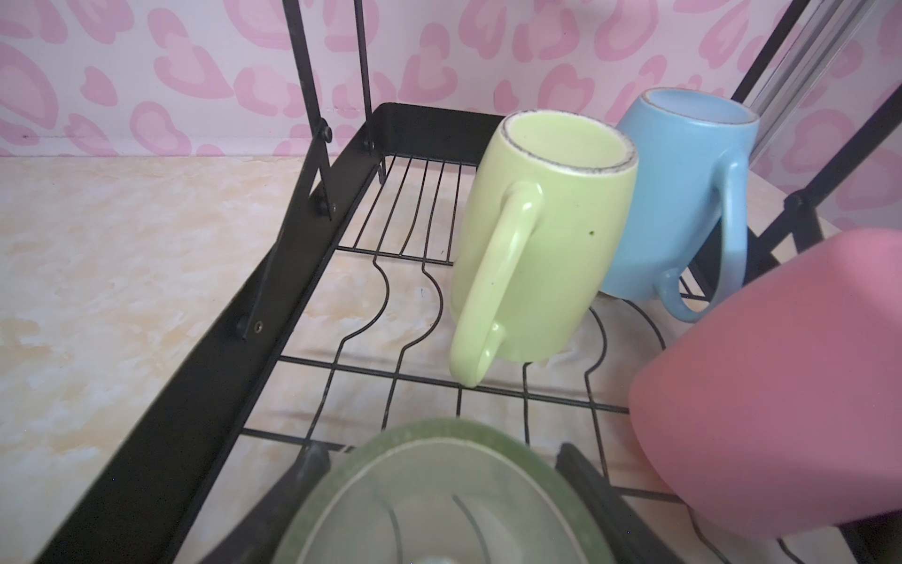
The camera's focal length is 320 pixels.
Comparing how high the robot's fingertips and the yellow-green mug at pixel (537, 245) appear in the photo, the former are lower.
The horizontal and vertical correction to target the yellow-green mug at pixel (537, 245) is 3.9 centimetres to the right and 4.3 centimetres up.
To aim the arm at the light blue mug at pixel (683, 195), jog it 12.9 centimetres to the right and 5.1 centimetres up.
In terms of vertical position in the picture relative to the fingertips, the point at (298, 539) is further down.
